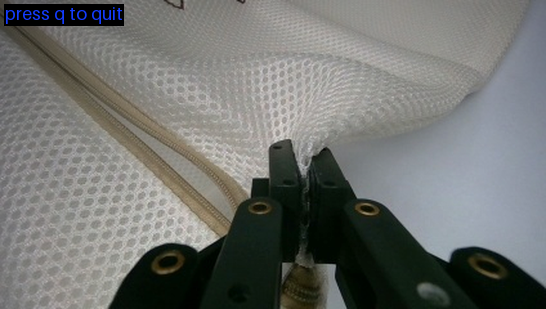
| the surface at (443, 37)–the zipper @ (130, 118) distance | 10.0 inches |
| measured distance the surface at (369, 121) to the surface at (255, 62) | 3.1 inches |
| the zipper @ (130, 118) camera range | 6.3 inches |
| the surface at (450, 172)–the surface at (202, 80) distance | 6.4 inches |
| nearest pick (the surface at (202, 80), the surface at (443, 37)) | the surface at (202, 80) |
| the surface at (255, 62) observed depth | 6.5 inches |
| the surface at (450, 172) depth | 7.0 inches |
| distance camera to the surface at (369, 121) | 4.8 inches |
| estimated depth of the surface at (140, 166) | 5.4 inches |
